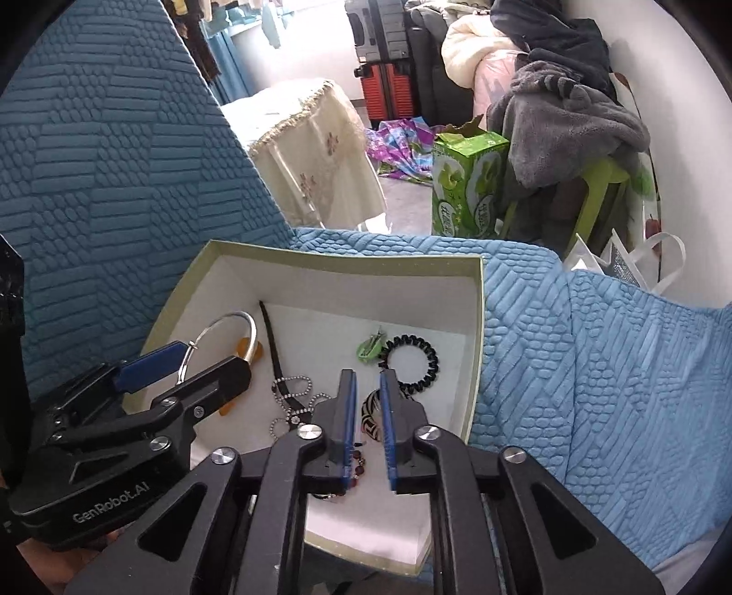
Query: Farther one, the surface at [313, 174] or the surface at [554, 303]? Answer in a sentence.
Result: The surface at [313, 174] lies farther out.
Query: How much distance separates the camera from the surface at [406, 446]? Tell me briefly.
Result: Depth: 75 mm.
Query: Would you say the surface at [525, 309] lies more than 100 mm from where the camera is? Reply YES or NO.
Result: YES
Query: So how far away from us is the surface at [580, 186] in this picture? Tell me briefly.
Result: Estimated at 442 mm.
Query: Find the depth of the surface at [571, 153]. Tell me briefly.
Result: 361 mm, roughly.
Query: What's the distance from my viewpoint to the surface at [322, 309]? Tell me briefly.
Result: Estimated at 285 mm.
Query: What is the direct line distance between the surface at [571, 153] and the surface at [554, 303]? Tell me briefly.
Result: About 367 mm, straight-line.
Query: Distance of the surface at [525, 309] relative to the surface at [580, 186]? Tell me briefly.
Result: About 457 mm.
